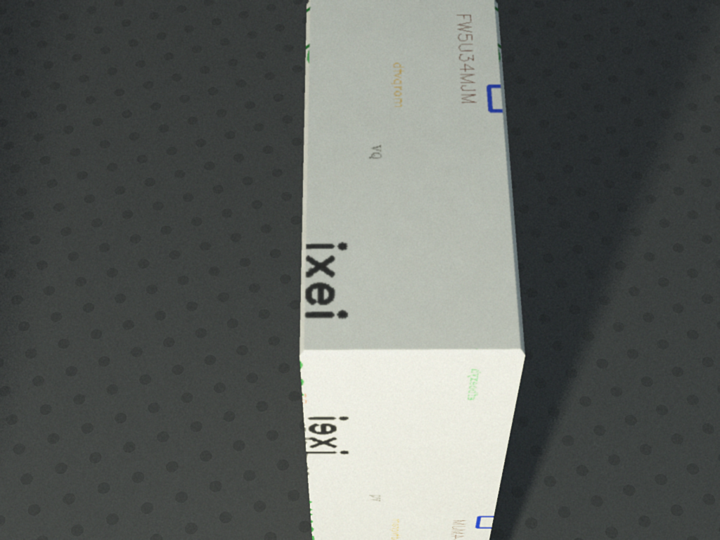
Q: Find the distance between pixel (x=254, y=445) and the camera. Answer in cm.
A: approximately 43.7cm
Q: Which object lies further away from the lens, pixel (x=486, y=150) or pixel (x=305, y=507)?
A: pixel (x=305, y=507)
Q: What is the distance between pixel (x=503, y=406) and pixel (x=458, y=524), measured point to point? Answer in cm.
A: approximately 5.7cm
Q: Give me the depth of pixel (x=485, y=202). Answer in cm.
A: approximately 28.0cm
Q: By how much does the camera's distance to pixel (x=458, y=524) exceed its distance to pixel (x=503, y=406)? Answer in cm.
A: approximately 4.8cm
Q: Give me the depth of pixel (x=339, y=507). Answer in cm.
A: approximately 31.8cm
